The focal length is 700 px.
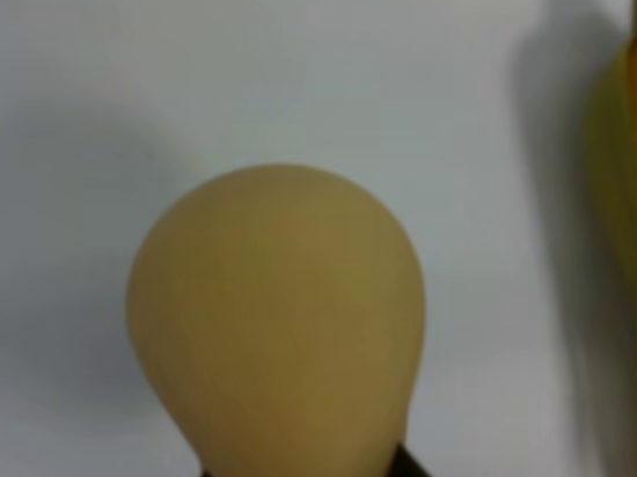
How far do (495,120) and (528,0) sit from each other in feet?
0.14

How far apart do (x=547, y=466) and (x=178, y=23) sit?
18.5cm

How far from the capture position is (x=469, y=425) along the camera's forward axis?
0.735 ft

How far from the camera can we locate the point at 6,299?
8.90 inches

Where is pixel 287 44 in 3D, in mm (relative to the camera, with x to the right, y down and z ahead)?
(-10, -64, 231)

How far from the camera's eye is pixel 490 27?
231mm

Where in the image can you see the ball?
(277, 332)

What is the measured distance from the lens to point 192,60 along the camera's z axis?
231 mm

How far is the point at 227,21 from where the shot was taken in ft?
0.76

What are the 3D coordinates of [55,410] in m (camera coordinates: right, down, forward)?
(-0.083, 0.054, 0.224)

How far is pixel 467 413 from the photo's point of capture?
8.83 inches

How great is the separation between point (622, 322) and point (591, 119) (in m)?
0.07

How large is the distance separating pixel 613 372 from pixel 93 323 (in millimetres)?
166

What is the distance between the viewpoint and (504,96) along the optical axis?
0.754 feet

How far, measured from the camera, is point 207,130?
0.753ft
